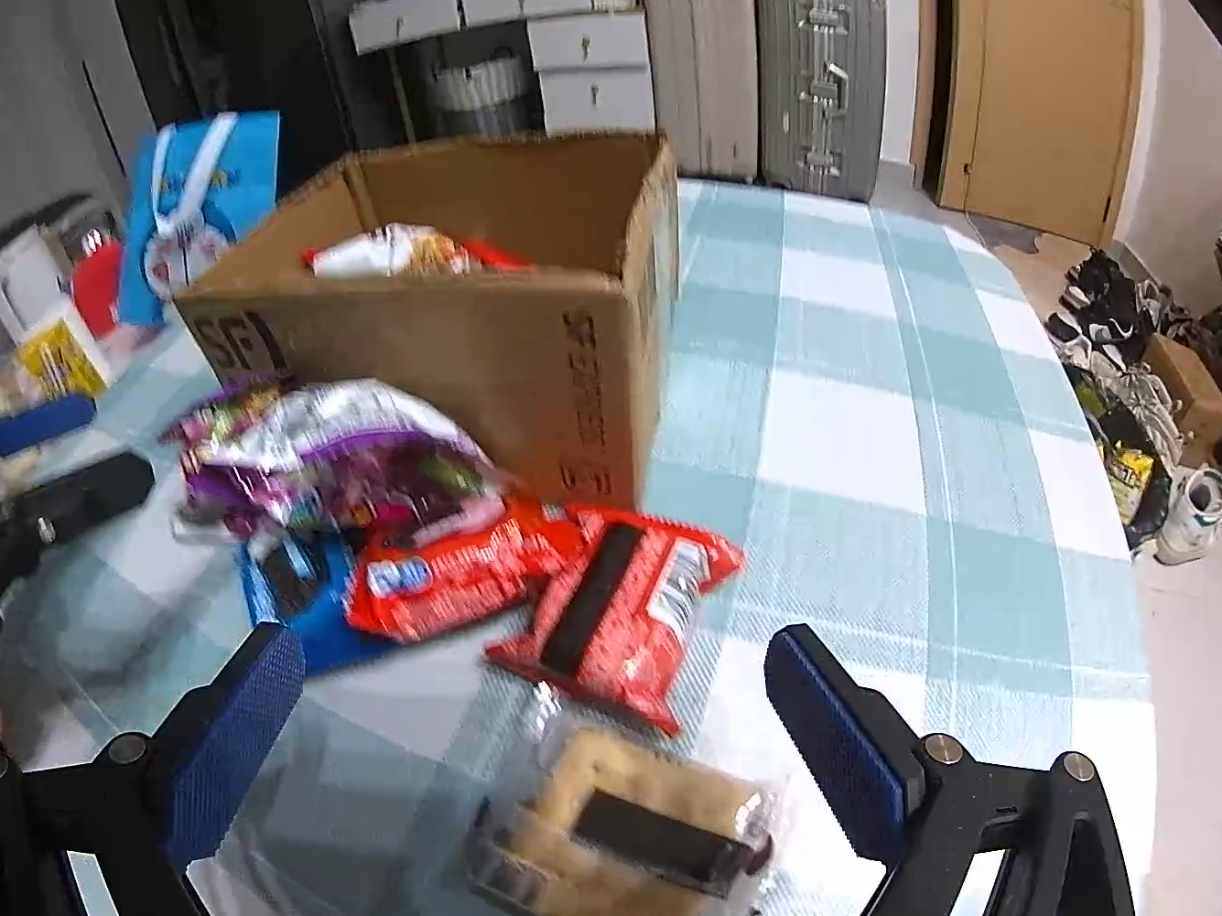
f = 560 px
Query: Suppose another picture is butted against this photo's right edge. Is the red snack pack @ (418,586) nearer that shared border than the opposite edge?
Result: no
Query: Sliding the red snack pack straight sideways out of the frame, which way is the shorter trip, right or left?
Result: left
